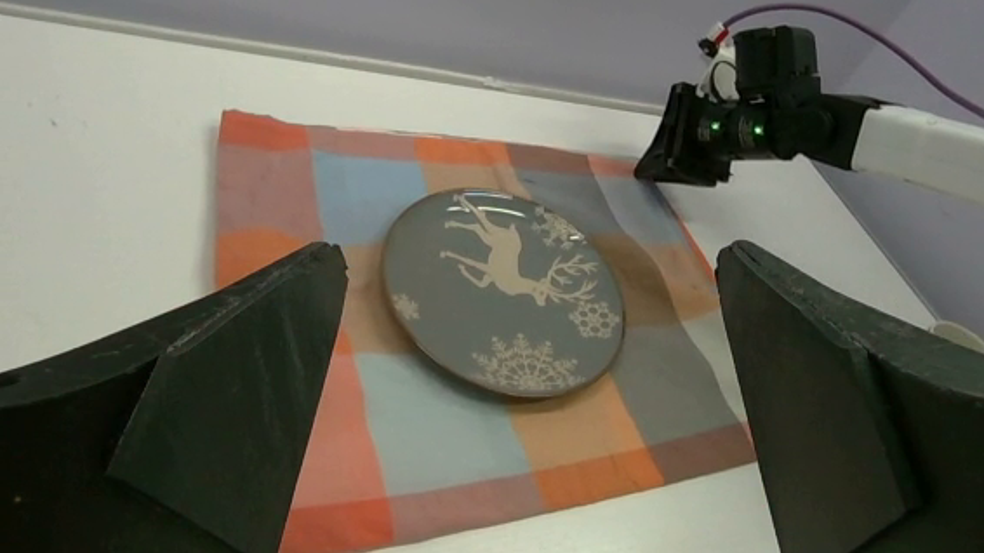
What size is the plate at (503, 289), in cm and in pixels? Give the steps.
Actual span ≈ 21.0 cm
Edges: (383, 256), (623, 330)
Span in the image = sqrt((623 - 383)^2 + (330 - 256)^2) = 251 px
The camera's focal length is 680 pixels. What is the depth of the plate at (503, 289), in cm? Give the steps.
Distance = focal length * actual span / span in the image = 680 * 21.0 / 251 = 56.9 cm
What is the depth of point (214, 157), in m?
0.560
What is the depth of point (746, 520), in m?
0.509
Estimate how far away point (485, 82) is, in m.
0.817
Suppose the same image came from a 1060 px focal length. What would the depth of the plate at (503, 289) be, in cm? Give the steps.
Distance = focal length * actual span / span in the image = 1060 * 21.0 / 251 = 88.7 cm
